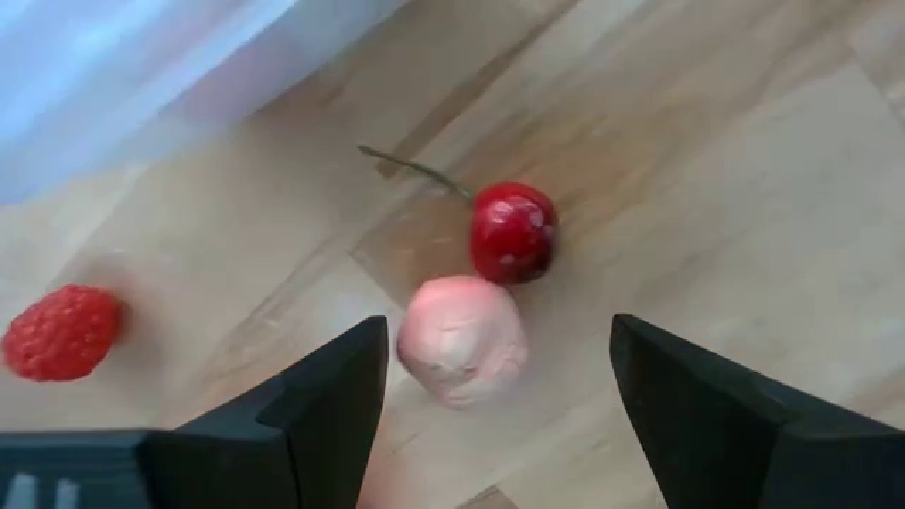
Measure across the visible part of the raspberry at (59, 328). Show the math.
True size ≈ 2.3 cm
Opposite edges: (39, 301), (91, 370)
Apparent size = sqrt((91 - 39)^2 + (370 - 301)^2) = 86 px
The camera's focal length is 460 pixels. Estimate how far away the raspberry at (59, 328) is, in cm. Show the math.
Depth = focal length * true size / apparent size = 460 * 2.3 / 86 = 12.3 cm
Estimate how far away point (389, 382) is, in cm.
13.4
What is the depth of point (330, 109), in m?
0.113
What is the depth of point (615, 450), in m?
0.133
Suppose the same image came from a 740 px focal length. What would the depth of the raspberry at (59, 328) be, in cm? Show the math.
Depth = focal length * true size / apparent size = 740 * 2.3 / 86 = 19.8 cm
